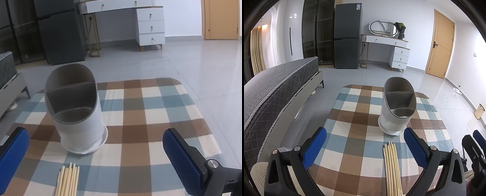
Tell me the distance from the camera to the checked tablecloth located at column 145, row 131.
40 centimeters
Which one is deeper in the image, the spot at column 139, row 9 or the grey-white utensil holder located at column 75, row 110?
the spot at column 139, row 9
Please estimate how far the spot at column 111, row 26 lies from the checked tablecloth located at column 145, row 131.
211 centimeters
Tell which is farther away: the spot at column 218, row 28 or the spot at column 83, row 184.
the spot at column 218, row 28
What distance is the spot at column 111, row 26 from the camera at?
218 centimeters
For this image, determine the depth of the spot at column 169, row 19.
216 centimeters
